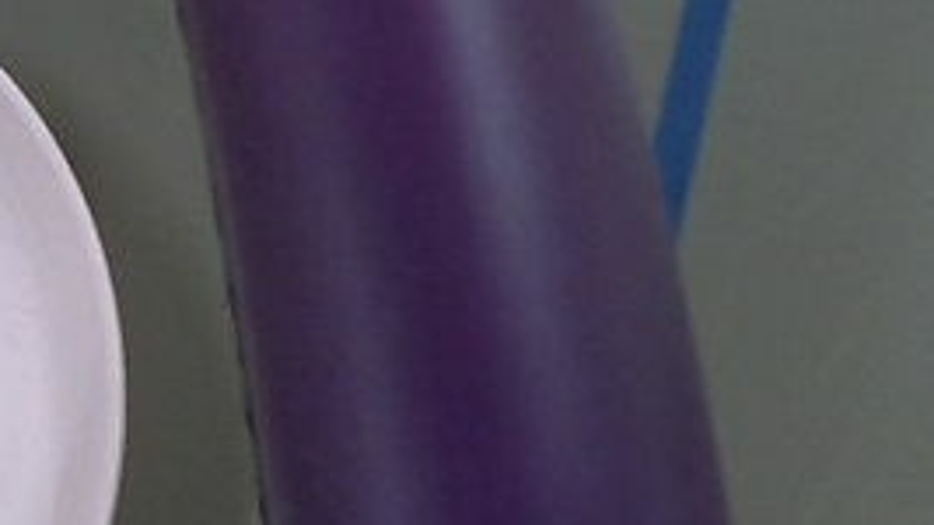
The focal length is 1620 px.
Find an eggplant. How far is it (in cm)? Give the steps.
Position in the image: (470, 365)
Opposite edges: (198, 92), (610, 11)
Size in the image = sqrt((610 - 198)^2 + (92 - 11)^2) = 420 px
Actual size ≈ 2.8 cm
Depth = focal length * actual size / size in the image = 1620 * 2.8 / 420 = 10.8 cm
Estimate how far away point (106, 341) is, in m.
0.33
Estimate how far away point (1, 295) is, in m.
0.35
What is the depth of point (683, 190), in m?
0.35
